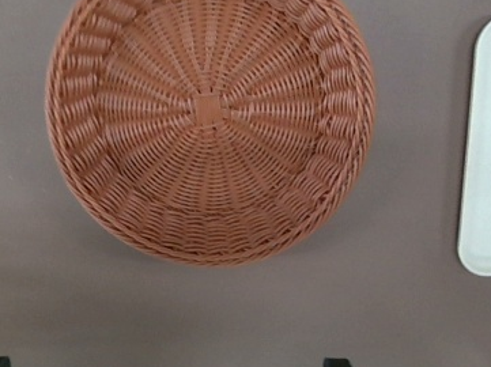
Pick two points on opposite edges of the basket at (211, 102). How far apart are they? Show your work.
True size ≈ 28.8 cm
Edge pixels: (46, 100), (373, 100)
Size in the image = 373 - 46 = 327 px
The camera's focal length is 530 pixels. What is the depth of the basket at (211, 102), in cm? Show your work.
Depth = focal length * true size / size in the image = 530 * 28.8 / 327 = 46.7 cm
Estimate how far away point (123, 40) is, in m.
0.49
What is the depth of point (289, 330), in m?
0.59
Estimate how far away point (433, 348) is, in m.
0.59
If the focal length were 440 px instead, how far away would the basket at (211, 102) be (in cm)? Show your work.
Depth = focal length * true size / size in the image = 440 * 28.8 / 327 = 38.8 cm
